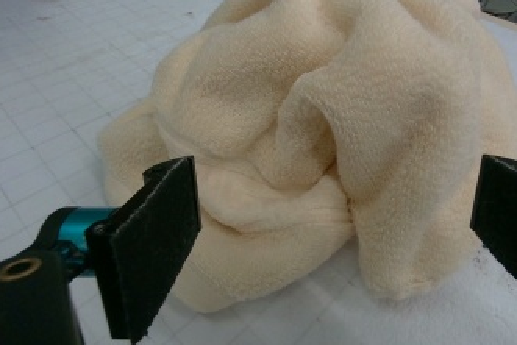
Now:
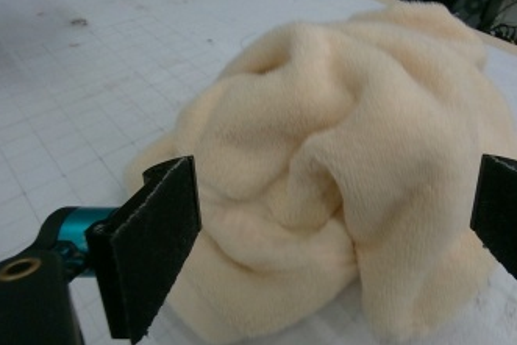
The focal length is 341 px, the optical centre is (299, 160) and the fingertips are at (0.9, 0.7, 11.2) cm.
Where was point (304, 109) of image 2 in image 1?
[292, 49]
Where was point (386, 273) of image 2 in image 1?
[385, 224]
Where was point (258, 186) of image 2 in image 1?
[244, 142]
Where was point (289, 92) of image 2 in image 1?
[275, 31]
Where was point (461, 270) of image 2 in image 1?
[463, 221]
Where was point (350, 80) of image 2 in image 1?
[341, 15]
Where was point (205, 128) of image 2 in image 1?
[184, 79]
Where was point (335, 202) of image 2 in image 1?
[327, 156]
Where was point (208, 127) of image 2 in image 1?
[188, 77]
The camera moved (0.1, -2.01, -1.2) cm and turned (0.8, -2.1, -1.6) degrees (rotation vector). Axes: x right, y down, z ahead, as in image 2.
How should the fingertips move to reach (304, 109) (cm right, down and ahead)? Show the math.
Match in image 1: (292, 49)
Lens distortion: small
Without the rotation = (292, 49) rotated by (-0.8, 2.1, 1.6) degrees = (308, 54)
Disparity in y = 54 − 109 = -55 px
Pixels from centre = 54 − 160 = -106 px
Depth = (focal length × move down − pixels from centre × move ahead) / disparity = (341 × (-2.01) − (-106) × (-1.2)) / (-55) = (-685.41 − 127.2) / (-55) = -812.61 / (-55) = 14.8 cm
Right of the camera = (x − centre x) × depth / focal length = (304 − 299) × 14.8 / 341 = 0.2 cm
Down from the camera = (y − centre y) × depth / focal length = (109 − 160) × 14.8 / 341 = -2.2 cm
From the fingertips = (right, down, depth) − fingertips = (0.2, -2.2, 14.8) − (0.9, 0.7, 11.2) = (-0.7, -2.9, 3.6) cm
Between the fingers? no
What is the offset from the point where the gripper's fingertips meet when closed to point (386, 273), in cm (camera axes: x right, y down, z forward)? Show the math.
Match in image 1: (385, 224)
Lens distortion: small
Without the rotation = (385, 224) rotated by (-0.8, 2.1, 1.6) degrees = (397, 232)
Disparity in y = 232 − 273 = -41 px
Pixels from centre = 232 − 160 = 72 px
Depth = (focal length × move down − pixels from centre × move ahead) / disparity = (341 × (-2.01) − 72 × (-1.2)) / (-41) = (-685.41 − (-86.4)) / (-41) = -599.01 / (-41) = 14.6 cm
Right of the camera = (x − centre x) × depth / focal length = (386 − 299) × 14.6 / 341 = 3.7 cm
Down from the camera = (y − centre y) × depth / focal length = (273 − 160) × 14.6 / 341 = 4.8 cm
From the fingertips = (right, down, depth) − fingertips = (3.7, 4.8, 14.6) − (0.9, 0.7, 11.2) = (2.8, 4.1, 3.4) cm
Between the fingers? no
